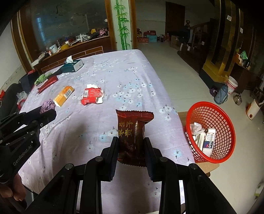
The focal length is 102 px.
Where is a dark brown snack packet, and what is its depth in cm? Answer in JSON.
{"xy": [132, 132], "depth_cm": 10.9}
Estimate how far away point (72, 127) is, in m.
0.292
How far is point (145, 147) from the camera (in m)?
0.100
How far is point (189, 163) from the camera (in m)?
0.194
